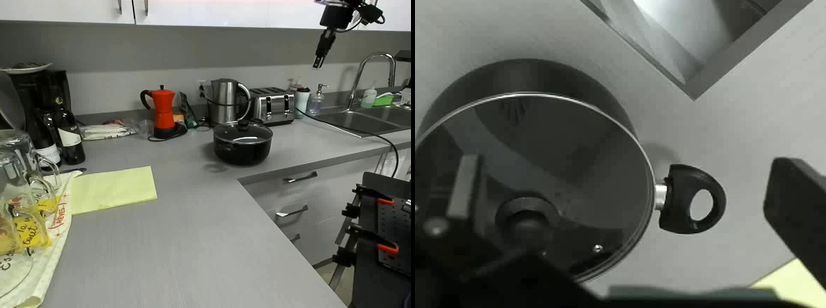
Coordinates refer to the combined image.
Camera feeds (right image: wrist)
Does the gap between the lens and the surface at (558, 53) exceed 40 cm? Yes
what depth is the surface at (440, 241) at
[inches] The surface at (440, 241) sits about 4.2 in away.
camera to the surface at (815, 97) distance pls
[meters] 0.616 m, roughly.
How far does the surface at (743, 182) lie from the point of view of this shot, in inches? The depth is 26.3 in.
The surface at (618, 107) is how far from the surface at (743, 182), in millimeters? Around 240 mm.
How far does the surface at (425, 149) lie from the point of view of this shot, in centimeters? The depth is 46.1 cm.
